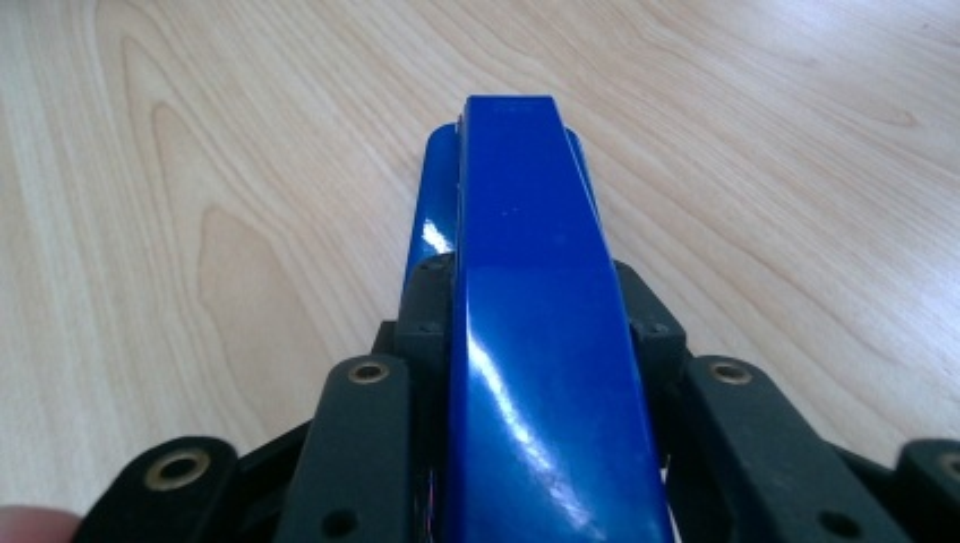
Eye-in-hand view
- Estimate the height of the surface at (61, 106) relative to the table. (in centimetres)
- Approx. 0.0 cm.
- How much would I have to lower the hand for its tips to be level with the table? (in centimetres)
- Approx. 1.9 cm.
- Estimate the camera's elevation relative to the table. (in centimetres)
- Approx. 11.7 cm.
